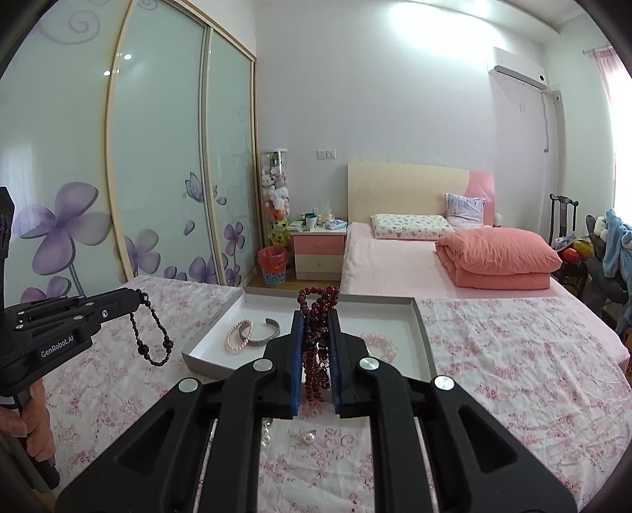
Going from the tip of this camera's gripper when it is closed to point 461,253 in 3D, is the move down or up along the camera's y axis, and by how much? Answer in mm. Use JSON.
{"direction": "up", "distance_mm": 48}

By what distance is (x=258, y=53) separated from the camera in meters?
1.824

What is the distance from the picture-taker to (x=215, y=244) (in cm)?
163.6

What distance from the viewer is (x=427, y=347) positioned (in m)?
0.285

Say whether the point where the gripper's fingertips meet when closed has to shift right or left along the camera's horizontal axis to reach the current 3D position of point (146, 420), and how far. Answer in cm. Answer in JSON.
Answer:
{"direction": "left", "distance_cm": 5.1}

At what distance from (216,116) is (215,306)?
1.601 m

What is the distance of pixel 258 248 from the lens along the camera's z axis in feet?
7.907

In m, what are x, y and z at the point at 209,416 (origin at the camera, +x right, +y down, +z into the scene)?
(-0.035, 0.053, 0.062)

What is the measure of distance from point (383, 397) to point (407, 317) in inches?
14.31

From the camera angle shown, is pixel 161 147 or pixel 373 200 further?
pixel 373 200

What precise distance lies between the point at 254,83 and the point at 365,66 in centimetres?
109.9

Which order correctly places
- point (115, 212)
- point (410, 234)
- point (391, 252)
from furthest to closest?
point (410, 234) > point (391, 252) > point (115, 212)

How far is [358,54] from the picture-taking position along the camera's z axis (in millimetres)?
1717

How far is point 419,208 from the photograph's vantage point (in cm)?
206.2

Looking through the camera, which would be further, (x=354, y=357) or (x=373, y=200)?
(x=373, y=200)

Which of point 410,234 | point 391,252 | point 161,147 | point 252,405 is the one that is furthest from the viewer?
point 410,234

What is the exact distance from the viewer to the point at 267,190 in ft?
6.969

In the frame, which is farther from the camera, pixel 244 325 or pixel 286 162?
pixel 286 162

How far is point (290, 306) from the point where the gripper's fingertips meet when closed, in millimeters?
323

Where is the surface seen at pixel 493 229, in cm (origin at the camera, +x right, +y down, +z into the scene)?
(104.8, -16.0, 114.7)

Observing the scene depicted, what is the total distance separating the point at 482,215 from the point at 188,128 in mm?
2473

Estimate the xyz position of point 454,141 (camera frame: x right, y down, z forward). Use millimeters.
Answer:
(1324, -1091, 1863)

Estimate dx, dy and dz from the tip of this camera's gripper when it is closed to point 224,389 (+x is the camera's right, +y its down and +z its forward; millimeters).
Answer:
(-30, 5, -65)

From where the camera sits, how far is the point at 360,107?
192.0cm

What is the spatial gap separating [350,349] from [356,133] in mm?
2277

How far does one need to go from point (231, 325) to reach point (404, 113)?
2276 mm

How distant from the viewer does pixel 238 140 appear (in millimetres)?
1853
